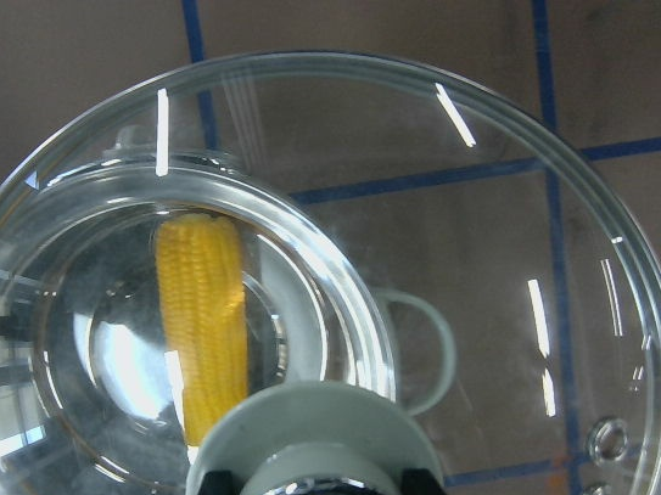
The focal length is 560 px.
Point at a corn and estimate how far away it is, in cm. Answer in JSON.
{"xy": [196, 246], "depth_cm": 27.0}
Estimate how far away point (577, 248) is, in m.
0.422
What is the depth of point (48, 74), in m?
0.392
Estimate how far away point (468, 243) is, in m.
0.418
